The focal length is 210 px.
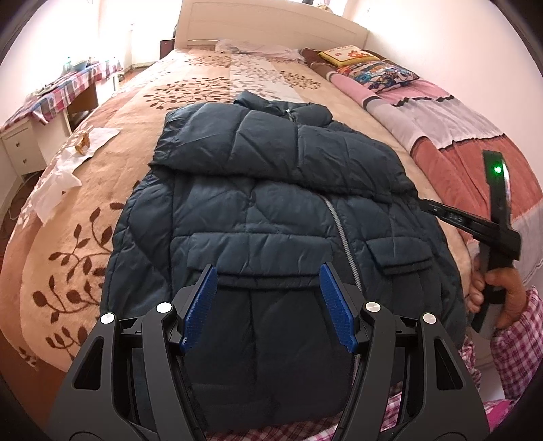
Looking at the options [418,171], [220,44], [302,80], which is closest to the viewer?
[418,171]

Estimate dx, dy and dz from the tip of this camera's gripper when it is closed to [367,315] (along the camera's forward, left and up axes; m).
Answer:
(-0.062, -0.038, -0.004)

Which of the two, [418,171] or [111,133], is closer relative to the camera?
[111,133]

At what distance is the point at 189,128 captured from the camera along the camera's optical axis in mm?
276

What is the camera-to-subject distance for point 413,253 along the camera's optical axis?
25.5 cm

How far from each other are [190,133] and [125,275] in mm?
211

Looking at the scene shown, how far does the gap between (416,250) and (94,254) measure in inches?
18.10

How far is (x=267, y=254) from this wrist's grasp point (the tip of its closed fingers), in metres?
0.07

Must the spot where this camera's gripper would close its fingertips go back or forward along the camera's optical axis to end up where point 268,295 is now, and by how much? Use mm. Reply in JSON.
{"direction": "forward", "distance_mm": 53}

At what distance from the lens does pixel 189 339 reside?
6.5cm

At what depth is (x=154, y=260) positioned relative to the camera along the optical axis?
0.613 feet

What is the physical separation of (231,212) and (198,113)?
0.653 feet

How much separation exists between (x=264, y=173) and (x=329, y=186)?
0.342ft

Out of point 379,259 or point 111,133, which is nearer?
point 379,259

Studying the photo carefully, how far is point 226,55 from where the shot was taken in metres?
1.07

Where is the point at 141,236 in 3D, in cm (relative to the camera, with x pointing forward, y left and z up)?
(19.0, 13.6, -2.0)

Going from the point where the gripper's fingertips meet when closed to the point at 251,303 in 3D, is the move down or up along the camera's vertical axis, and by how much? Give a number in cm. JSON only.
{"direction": "down", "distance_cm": 4.3}

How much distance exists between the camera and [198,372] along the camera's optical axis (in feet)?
0.46

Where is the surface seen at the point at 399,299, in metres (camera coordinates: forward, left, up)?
(0.217, -0.170, -0.107)

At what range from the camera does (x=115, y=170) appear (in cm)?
28.5

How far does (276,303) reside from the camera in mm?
181

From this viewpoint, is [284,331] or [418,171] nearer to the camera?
[284,331]

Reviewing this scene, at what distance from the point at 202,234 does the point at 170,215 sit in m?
0.05

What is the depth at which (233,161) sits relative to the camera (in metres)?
0.27

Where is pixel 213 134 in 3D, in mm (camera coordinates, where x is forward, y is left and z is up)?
(275, 80, 119)

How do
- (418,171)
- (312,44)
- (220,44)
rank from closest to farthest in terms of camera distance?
(418,171) → (220,44) → (312,44)

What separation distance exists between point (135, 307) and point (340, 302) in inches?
6.92
